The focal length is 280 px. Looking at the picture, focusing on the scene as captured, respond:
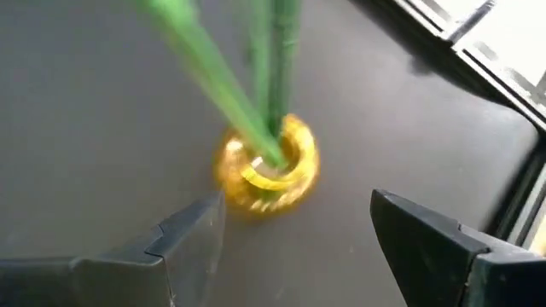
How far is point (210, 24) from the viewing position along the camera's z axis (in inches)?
10.22

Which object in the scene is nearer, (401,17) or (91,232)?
(91,232)

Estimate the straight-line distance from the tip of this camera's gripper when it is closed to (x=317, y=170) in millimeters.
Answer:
133

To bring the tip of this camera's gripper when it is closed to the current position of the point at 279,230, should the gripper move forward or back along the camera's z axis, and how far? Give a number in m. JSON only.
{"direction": "forward", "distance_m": 0.111}

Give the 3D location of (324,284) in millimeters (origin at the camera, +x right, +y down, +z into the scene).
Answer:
(35, 101, 215)

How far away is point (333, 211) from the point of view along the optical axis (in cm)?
23.3

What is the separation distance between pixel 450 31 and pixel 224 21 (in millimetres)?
232

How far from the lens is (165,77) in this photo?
23.6 centimetres

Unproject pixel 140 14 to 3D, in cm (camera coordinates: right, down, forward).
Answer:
(-12.5, -12.5, 24.8)

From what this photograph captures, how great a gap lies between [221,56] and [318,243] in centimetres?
18.3

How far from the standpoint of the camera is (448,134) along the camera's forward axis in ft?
0.911

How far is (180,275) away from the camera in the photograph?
0.217 feet

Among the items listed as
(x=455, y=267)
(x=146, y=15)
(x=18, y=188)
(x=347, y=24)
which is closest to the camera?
(x=455, y=267)

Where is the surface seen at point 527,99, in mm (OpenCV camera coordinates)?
(270, -59, 300)

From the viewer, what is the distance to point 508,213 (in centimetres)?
26.2

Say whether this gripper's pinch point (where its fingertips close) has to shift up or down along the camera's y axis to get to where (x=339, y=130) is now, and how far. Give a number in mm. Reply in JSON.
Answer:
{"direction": "up", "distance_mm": 40}

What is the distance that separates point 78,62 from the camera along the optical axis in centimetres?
22.5

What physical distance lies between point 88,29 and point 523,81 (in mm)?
437

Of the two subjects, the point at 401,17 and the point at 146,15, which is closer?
the point at 146,15

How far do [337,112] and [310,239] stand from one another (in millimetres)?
117

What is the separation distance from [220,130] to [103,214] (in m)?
0.105

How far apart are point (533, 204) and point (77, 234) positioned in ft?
1.265

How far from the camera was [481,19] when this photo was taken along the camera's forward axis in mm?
278

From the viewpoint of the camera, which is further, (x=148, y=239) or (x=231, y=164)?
(x=231, y=164)

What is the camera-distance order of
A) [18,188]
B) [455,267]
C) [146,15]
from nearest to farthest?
1. [455,267]
2. [18,188]
3. [146,15]

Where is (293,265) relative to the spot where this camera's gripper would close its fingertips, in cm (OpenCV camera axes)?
(0.1, 6.8, 10.6)

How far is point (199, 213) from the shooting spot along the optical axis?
0.081 meters
